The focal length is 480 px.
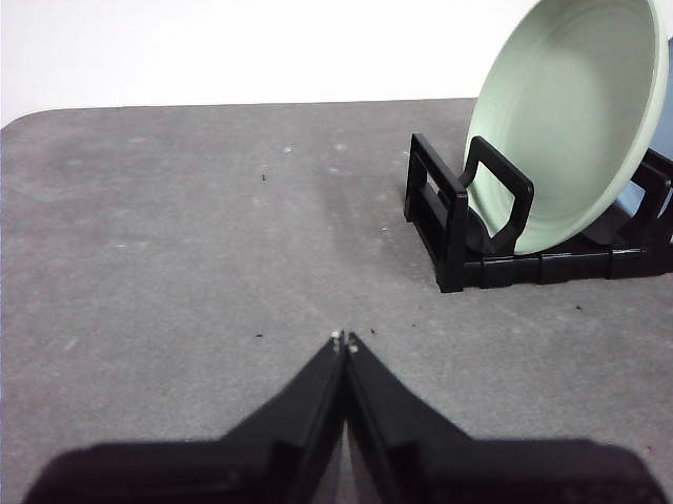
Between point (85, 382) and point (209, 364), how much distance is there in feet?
0.23

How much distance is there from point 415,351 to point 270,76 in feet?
1.87

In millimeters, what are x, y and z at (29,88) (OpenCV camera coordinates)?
(-464, -242, 705)

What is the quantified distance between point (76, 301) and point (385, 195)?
11.58 inches

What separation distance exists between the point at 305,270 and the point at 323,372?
27.8 centimetres

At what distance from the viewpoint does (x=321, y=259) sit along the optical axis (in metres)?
0.39

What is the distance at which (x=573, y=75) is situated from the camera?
1.179 ft

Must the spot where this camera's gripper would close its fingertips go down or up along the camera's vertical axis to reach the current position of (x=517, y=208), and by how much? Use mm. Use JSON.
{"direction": "up", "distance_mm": 59}

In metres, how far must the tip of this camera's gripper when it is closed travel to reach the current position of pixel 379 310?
0.21

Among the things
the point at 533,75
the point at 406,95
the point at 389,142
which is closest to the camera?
the point at 533,75

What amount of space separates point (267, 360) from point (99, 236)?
0.725ft

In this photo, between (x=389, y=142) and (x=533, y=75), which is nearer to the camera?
(x=533, y=75)

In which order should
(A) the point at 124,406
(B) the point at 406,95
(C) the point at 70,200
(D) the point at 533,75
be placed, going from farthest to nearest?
(B) the point at 406,95 → (C) the point at 70,200 → (D) the point at 533,75 → (A) the point at 124,406

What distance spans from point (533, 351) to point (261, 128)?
1.584 ft

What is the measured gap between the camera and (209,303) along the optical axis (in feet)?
1.12

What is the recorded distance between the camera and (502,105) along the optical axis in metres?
0.42

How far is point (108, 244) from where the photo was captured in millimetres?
408

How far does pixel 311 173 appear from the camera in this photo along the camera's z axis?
0.54 metres

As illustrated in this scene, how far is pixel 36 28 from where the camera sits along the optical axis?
26.17 inches

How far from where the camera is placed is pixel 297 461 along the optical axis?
70 millimetres

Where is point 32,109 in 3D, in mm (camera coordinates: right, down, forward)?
(-470, -216, 721)

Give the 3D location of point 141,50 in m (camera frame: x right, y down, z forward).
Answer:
(-0.295, -0.294, 0.698)

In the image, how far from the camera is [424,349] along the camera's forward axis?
30.7 cm

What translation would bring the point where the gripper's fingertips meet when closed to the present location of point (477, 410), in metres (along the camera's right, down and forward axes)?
(0.075, 0.061, 0.135)

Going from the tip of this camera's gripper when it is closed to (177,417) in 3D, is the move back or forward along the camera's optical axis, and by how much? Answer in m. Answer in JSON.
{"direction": "forward", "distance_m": 0.128}

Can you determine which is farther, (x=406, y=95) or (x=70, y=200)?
(x=406, y=95)

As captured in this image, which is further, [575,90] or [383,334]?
[575,90]
